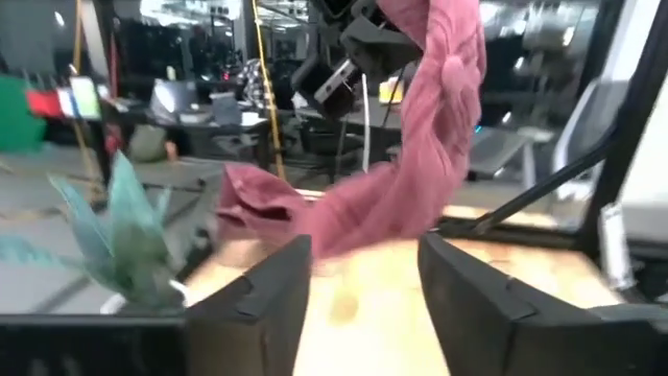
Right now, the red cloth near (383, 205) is 9.3 cm from the gripper tips.
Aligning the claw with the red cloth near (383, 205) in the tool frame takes 1.7 cm to the right and 2.1 cm down.
